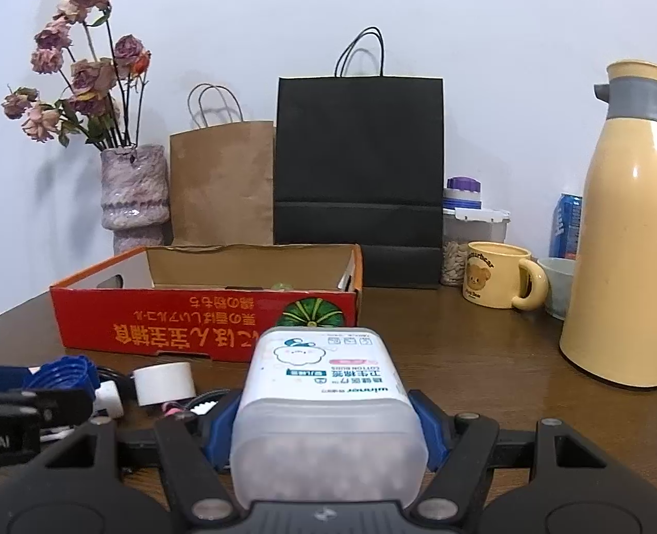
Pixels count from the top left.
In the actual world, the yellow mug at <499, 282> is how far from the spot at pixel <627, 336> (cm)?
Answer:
22.2
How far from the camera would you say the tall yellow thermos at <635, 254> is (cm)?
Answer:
25.4
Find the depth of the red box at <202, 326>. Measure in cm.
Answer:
32.8
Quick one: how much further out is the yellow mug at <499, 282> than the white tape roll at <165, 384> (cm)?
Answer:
24.1
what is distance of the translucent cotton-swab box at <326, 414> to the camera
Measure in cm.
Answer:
10.0
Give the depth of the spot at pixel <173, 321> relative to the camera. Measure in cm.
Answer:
32.8
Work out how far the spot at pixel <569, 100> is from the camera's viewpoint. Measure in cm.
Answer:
57.9
